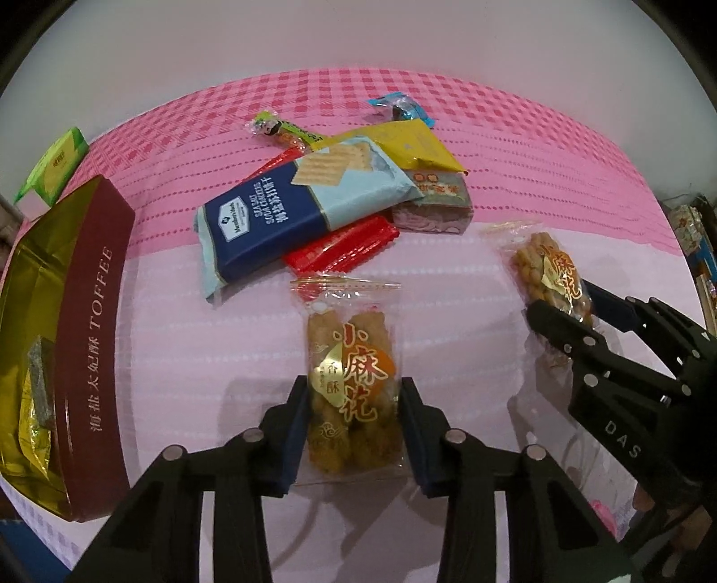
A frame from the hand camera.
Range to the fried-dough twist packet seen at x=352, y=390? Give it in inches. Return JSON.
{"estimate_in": 4.1}

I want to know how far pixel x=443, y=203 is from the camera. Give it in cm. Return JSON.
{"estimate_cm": 14.0}

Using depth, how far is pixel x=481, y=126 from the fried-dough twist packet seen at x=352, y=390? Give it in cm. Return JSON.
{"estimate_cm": 27.9}

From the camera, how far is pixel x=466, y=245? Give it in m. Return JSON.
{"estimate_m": 0.158}

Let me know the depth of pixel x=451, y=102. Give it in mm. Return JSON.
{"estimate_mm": 230}

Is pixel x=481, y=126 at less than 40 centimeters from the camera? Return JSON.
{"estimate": true}

